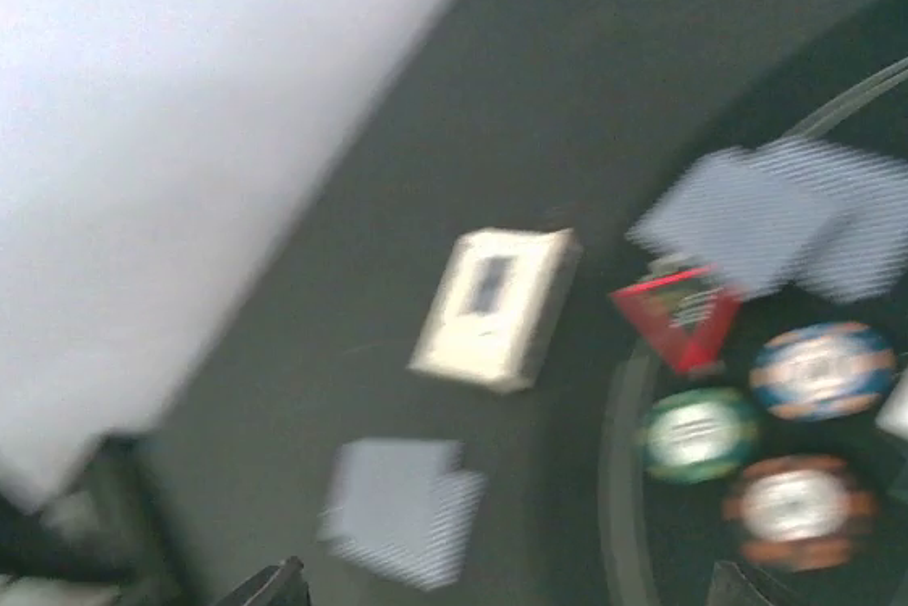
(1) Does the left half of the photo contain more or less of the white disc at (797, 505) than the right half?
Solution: less
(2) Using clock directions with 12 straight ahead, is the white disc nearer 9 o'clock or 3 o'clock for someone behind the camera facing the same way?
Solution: 3 o'clock
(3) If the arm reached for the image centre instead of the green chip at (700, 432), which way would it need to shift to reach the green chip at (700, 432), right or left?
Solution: right
